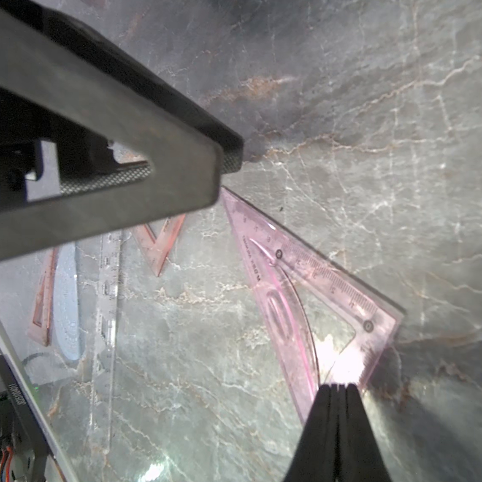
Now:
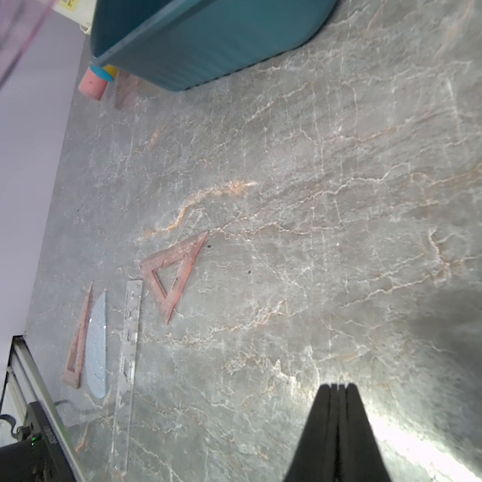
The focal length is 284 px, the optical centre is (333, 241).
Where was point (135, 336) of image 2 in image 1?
[114, 289]
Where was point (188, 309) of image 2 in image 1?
[186, 258]
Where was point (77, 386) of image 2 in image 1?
[45, 344]
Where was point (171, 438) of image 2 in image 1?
[167, 419]
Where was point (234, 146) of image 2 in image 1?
[256, 25]
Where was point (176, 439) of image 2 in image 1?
[173, 421]
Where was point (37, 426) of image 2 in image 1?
[1, 384]
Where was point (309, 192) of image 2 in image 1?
[389, 86]
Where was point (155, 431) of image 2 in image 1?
[144, 407]
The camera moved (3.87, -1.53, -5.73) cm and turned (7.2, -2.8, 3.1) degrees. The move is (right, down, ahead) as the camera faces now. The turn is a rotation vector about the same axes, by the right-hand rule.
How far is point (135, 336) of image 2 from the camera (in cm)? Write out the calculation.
Match in image 1: (114, 289)
Lens distortion: small, but non-square pixels can throw off triangulation
Estimated depth ≈ 27.1 cm
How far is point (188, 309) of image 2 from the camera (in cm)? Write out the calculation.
Match in image 1: (186, 258)
Lens distortion: small
Without the rotation = (186, 258) rotated by (-7.2, 2.8, -3.1) degrees = (203, 301)
Disparity in x = 203 − 188 = 15 px
Pixels from centre = 203 − 333 = -130 px
Depth = (focal length × move right − pixels from centre × move ahead) ÷ disparity = (284 × 3.87 − (-130) × (-5.73)) ÷ 15 = (1099.08 − 744.9) ÷ 15 = 354.18 ÷ 15 = 23.6 cm
